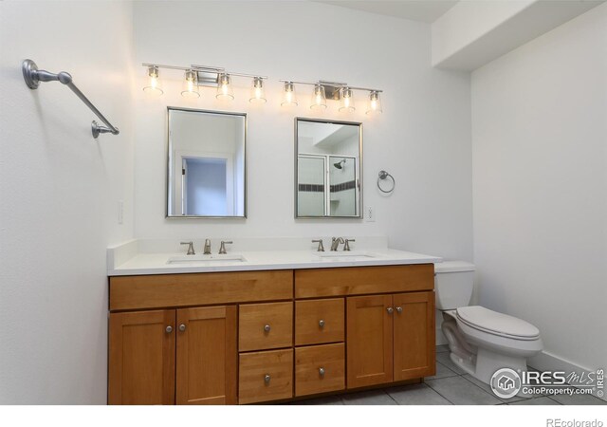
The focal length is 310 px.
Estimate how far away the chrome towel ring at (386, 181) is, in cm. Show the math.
Edges: (384, 170), (384, 194)
Actual size ≈ 18.4 cm
Size in the image = 194 - 170 = 24 px
Depth = focal length × actual size / size in the image = 310 × 18.4 / 24 = 237.7 cm
